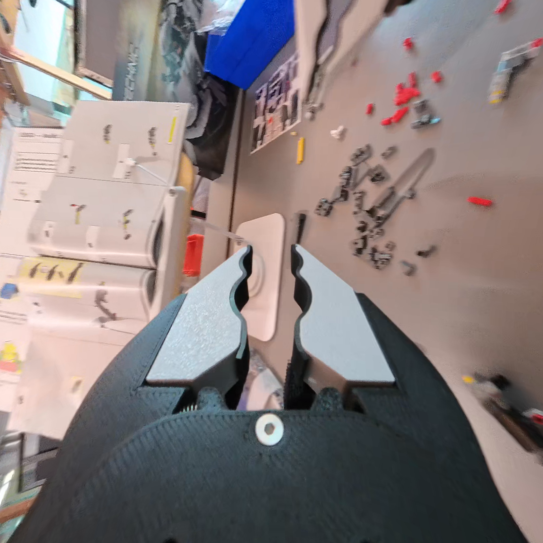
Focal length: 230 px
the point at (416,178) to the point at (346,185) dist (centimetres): 8.0
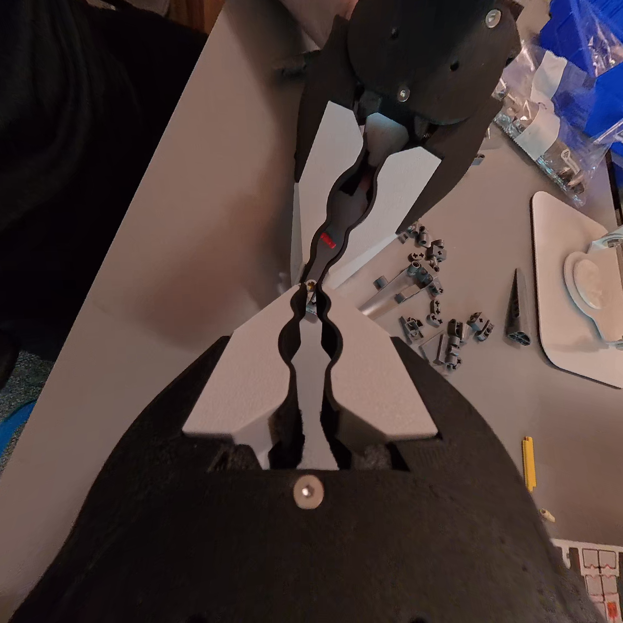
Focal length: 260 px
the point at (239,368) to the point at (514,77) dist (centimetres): 54.0
